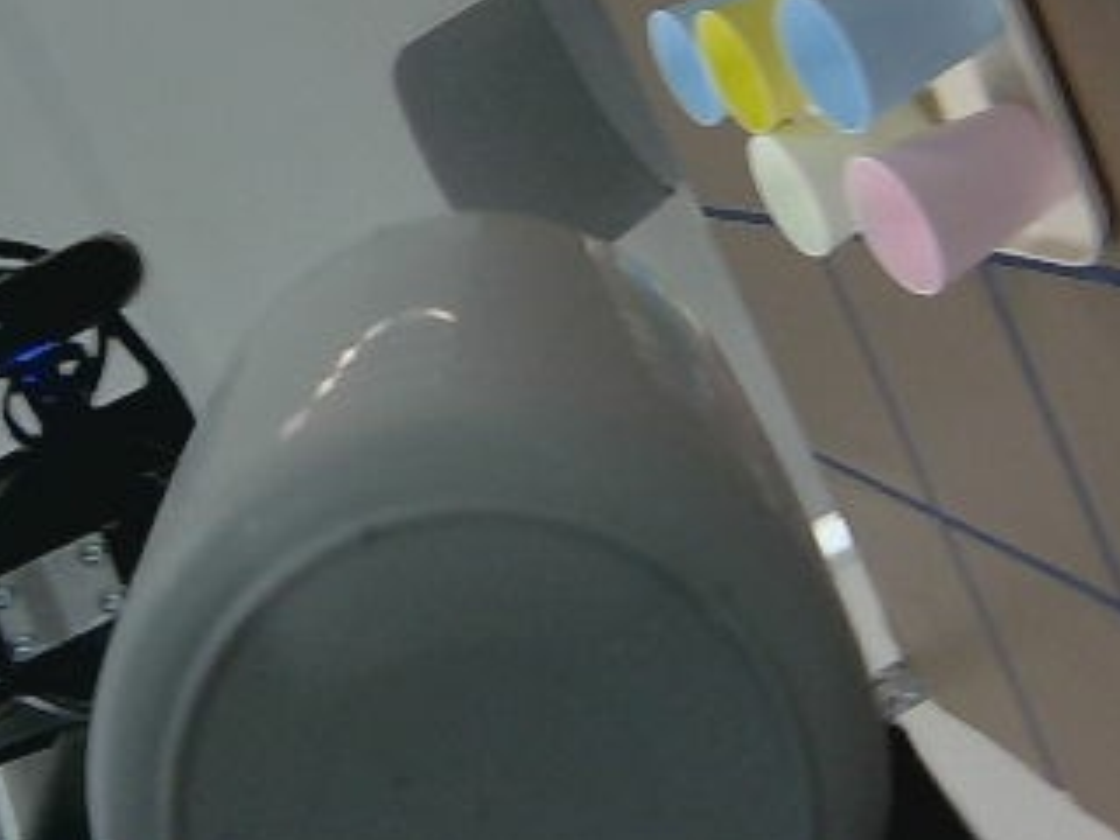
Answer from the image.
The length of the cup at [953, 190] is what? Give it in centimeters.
About 9.8cm, I think.
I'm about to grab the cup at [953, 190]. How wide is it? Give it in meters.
About 0.065m.
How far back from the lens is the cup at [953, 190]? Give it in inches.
It's roughly 29.9in from the lens.
